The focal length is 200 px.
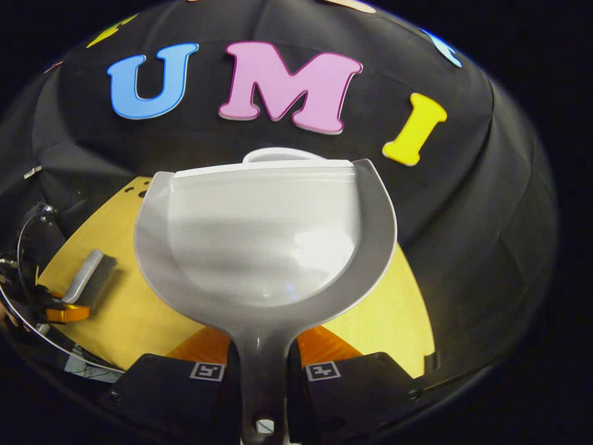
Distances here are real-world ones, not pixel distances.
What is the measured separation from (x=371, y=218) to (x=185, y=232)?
0.159 meters

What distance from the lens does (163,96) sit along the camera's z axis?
0.360 m

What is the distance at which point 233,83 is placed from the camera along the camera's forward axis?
1.254 ft

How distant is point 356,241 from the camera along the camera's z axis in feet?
0.519

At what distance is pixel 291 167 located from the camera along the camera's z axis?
17.1 cm

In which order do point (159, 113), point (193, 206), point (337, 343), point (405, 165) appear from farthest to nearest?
point (405, 165)
point (159, 113)
point (193, 206)
point (337, 343)

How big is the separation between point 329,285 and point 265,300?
0.049 meters

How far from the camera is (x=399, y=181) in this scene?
64.4 cm

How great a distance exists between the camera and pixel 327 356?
76 mm

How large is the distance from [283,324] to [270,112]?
0.554 metres

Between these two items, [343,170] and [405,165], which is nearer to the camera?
[343,170]

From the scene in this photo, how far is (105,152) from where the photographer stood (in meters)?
0.472

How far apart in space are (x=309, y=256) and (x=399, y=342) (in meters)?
0.410

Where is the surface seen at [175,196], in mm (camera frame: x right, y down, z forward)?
(-113, -29, 160)

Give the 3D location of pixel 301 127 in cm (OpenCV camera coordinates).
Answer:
(2.6, -30.6, 50.8)

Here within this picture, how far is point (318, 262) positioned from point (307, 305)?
0.039 meters

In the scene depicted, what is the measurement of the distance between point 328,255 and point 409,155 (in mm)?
611

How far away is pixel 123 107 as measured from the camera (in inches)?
13.22

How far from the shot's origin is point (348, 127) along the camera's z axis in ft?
1.648

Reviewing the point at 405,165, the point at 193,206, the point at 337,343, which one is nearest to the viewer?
the point at 337,343

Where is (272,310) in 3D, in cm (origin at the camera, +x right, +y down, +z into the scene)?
(-1.5, 7.0, 12.6)

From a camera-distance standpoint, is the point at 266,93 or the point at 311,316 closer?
the point at 311,316

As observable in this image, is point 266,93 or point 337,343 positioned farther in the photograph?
point 266,93
